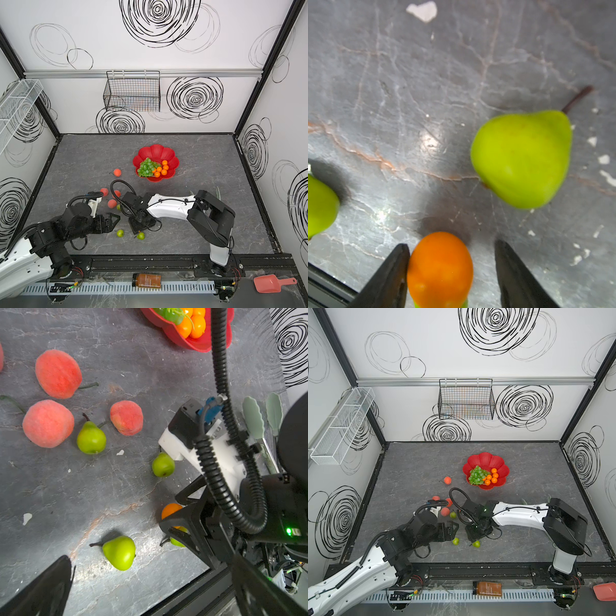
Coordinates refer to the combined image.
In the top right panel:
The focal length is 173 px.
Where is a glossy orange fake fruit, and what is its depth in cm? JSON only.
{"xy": [440, 269], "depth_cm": 7.8}
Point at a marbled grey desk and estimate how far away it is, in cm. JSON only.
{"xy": [397, 79], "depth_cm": 7.5}
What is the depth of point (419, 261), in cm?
8.2
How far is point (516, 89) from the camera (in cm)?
6.7
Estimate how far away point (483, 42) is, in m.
0.064
